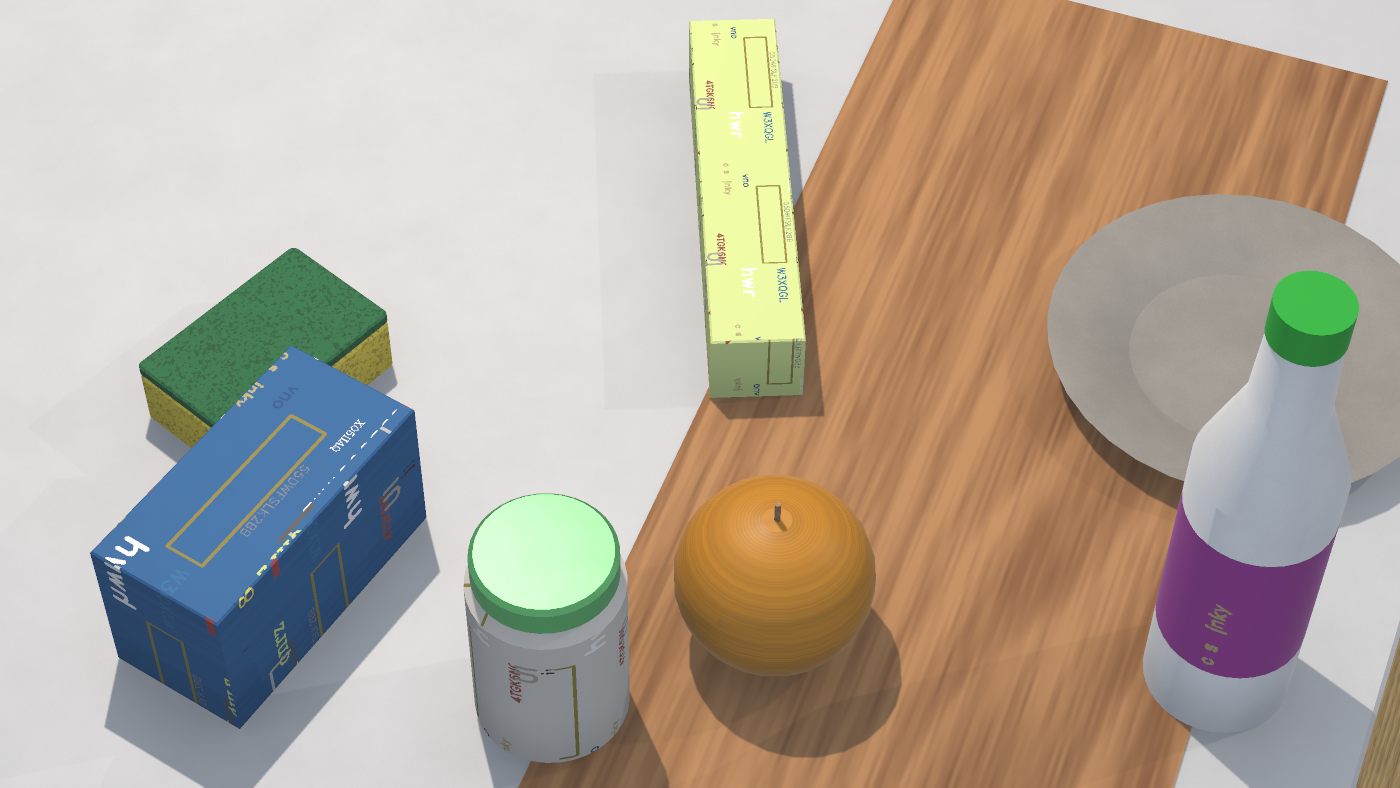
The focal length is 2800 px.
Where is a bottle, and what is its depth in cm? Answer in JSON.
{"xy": [1256, 520], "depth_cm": 103.0}
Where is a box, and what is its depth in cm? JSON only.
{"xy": [745, 211], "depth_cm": 126.4}
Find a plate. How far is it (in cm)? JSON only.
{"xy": [1200, 317], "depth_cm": 127.2}
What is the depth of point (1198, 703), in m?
1.125
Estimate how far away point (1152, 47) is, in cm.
139.0
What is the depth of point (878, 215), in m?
1.316
